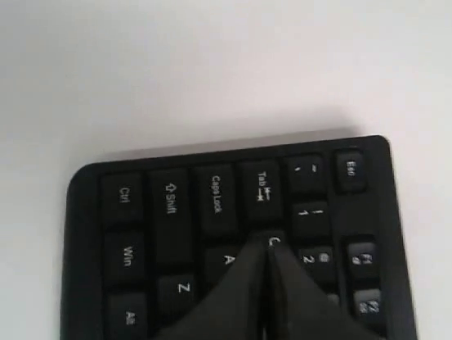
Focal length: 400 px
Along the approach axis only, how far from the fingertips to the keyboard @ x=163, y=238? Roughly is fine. 0.04 meters
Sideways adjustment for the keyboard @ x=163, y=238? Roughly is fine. Left by 0.04 meters
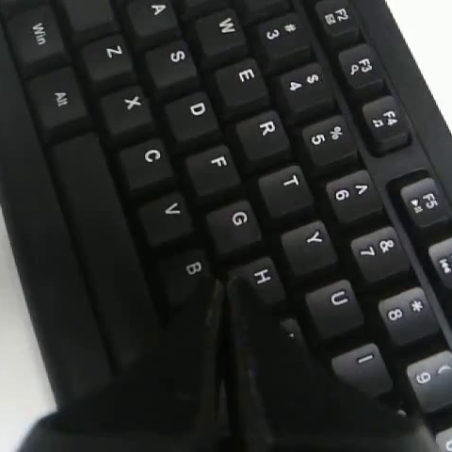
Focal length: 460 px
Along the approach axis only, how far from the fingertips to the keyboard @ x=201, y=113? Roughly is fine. 0.05 meters
